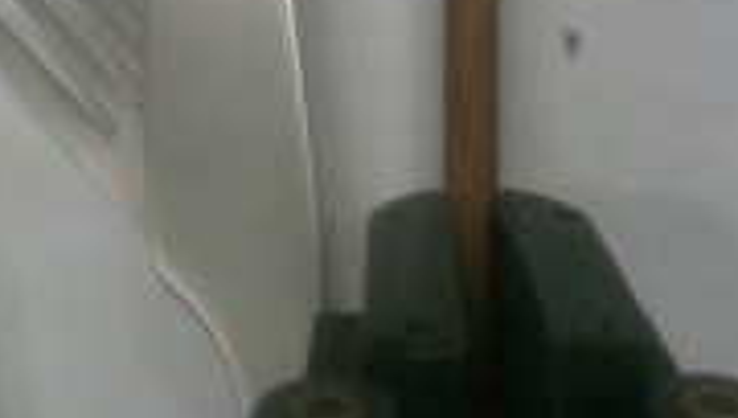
<question>Length of the straight line joining the steel knife at (x=227, y=59) and the point at (x=403, y=26)? Reply in plain English.</question>
<answer>approx 1 in</answer>
<question>Could you tell me how far apart the point at (x=621, y=71) and the point at (x=727, y=223) really are? Reply in plain English.</question>
<answer>It comes to 1 in.</answer>
<question>please estimate depth for the fork at (x=125, y=161)
Reply in plain English.</question>
<answer>5 in, roughly.</answer>
<question>Are the camera and the steel knife at (x=227, y=59) separated by more than 2.2 in? Yes or no?</question>
<answer>yes</answer>
<question>How far off is the point at (x=621, y=71) from whoever took this picture? Reply in plain English.</question>
<answer>The camera is 4 in from the point at (x=621, y=71).</answer>
